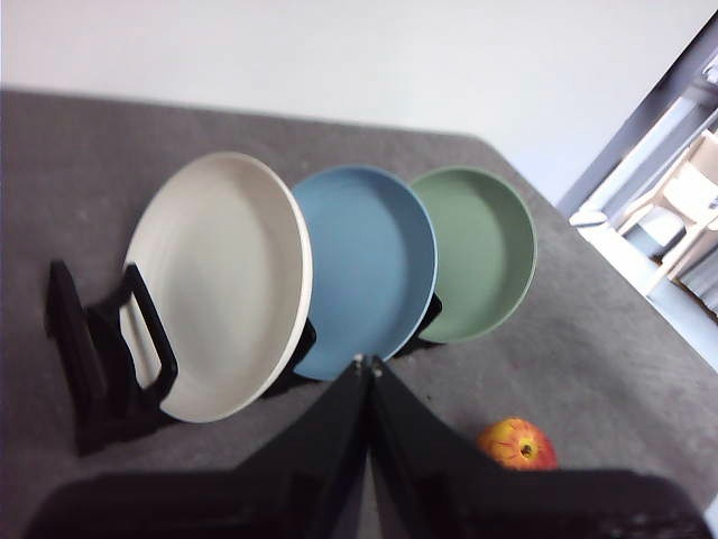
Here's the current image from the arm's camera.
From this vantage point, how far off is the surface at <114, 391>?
38.2 cm.
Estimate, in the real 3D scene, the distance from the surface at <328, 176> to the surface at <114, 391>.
25.7 cm.
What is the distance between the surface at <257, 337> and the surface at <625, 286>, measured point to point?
79.3 cm.
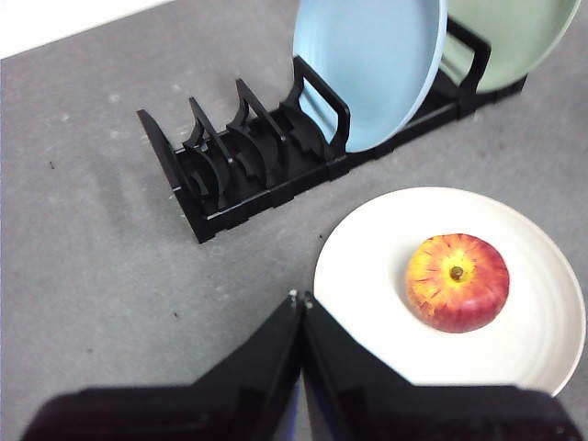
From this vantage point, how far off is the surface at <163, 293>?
37.6 cm.
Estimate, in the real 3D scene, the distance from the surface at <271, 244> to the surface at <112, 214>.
17.4 cm.
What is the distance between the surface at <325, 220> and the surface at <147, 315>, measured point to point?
18.3 cm.
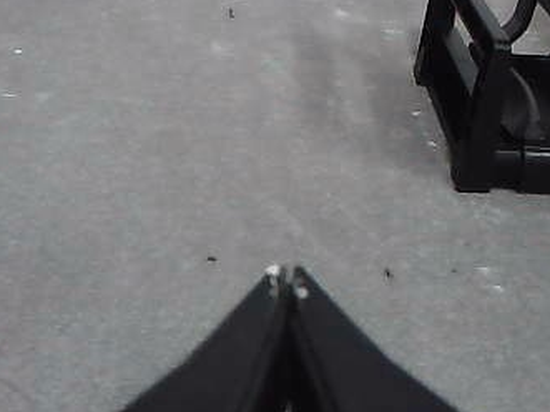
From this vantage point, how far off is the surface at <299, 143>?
38.5 cm.
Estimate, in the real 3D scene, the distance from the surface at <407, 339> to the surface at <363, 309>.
2.1 cm.
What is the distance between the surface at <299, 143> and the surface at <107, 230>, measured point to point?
11.3 cm.
